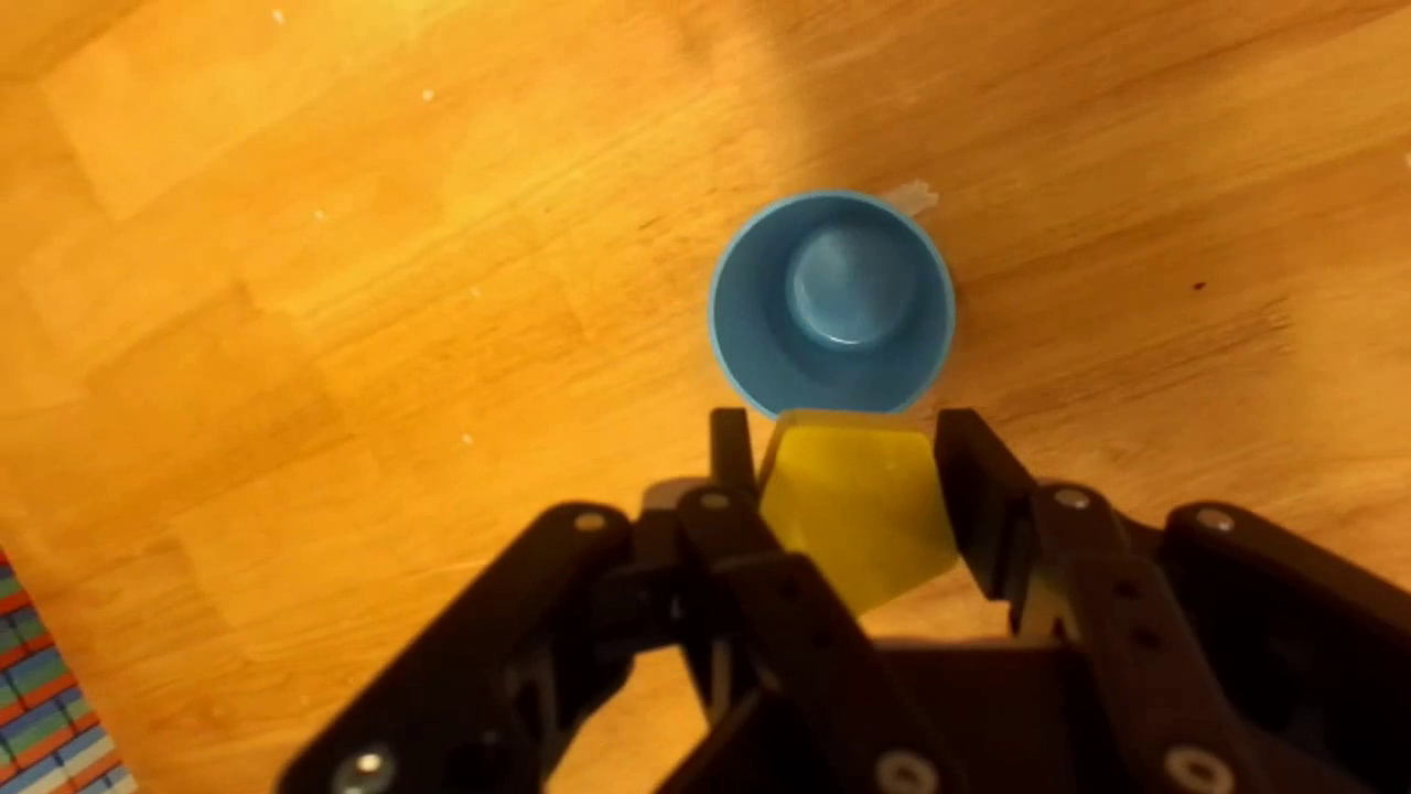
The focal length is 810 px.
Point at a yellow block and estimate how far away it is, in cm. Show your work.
Pixel: (860, 517)
Endpoints: (831, 413), (876, 608)
Apparent span = sqrt((876 - 831)^2 + (608 - 413)^2) = 200 px
Real span ≈ 3.8 cm
Distance = focal length * real span / apparent span = 810 * 3.8 / 200 = 15.4 cm
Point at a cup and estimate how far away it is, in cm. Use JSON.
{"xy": [833, 303], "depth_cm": 33.7}
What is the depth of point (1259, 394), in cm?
32.3
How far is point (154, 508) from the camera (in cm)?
51.0
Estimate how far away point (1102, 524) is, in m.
0.118
